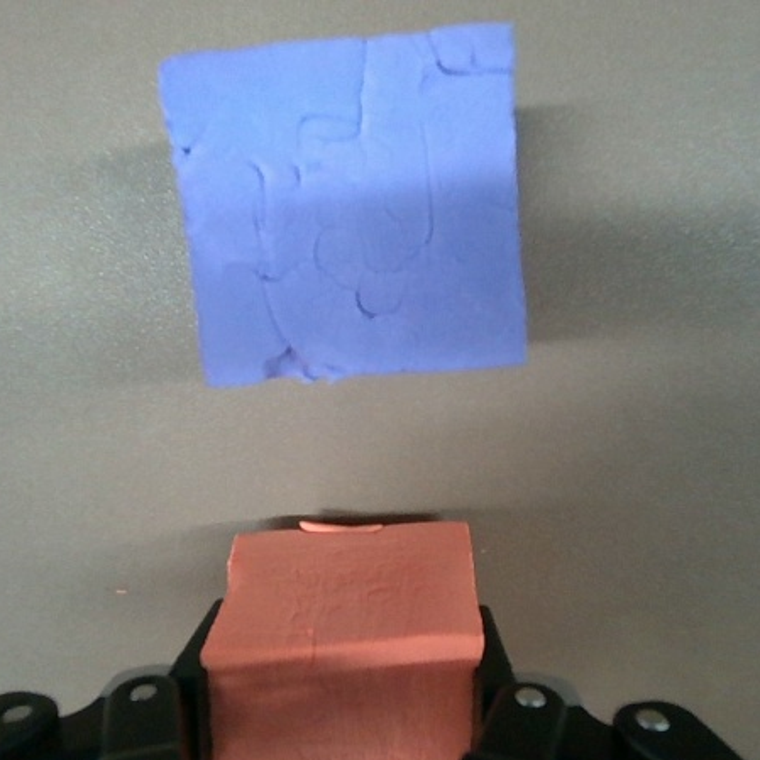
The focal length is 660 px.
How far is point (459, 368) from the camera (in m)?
0.12
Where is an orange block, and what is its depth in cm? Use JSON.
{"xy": [341, 655], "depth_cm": 12.4}
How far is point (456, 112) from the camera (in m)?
0.11
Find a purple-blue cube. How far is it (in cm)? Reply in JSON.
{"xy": [344, 165], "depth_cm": 11.0}
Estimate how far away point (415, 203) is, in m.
0.11
